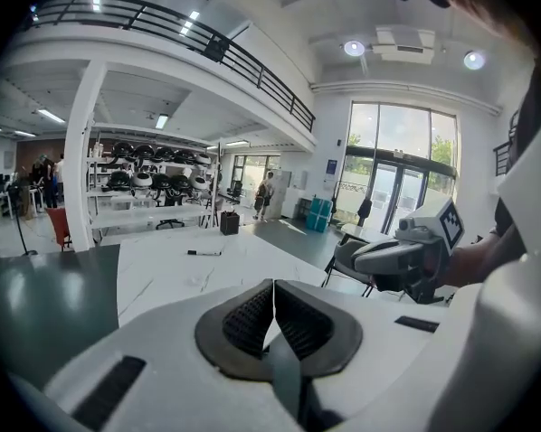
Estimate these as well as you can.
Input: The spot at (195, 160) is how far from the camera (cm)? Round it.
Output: 203 centimetres.
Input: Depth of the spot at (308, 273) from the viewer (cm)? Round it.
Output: 55 centimetres.
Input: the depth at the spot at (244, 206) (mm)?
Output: 5627 millimetres.
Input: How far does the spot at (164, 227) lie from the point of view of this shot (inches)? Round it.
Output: 109 inches.
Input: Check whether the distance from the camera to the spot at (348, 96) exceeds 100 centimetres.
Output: Yes.
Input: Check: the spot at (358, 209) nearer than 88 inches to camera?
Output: No.
